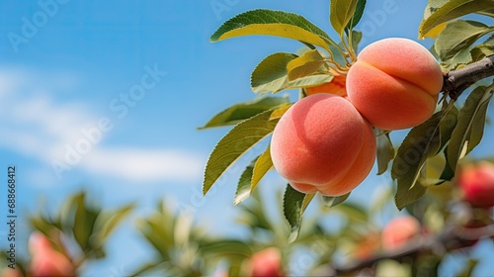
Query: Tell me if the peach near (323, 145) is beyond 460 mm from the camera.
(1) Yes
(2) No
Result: 1
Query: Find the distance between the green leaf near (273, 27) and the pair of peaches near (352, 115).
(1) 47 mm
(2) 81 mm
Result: 2
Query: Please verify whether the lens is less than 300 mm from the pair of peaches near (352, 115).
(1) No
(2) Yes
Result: 1
